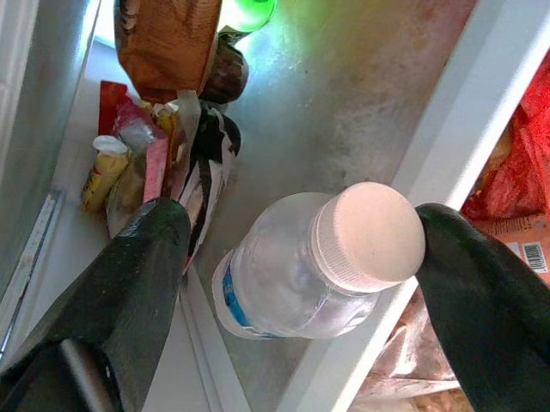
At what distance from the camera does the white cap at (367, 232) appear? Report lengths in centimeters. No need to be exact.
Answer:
9 cm
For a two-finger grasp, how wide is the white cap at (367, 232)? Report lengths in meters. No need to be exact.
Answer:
0.03 m
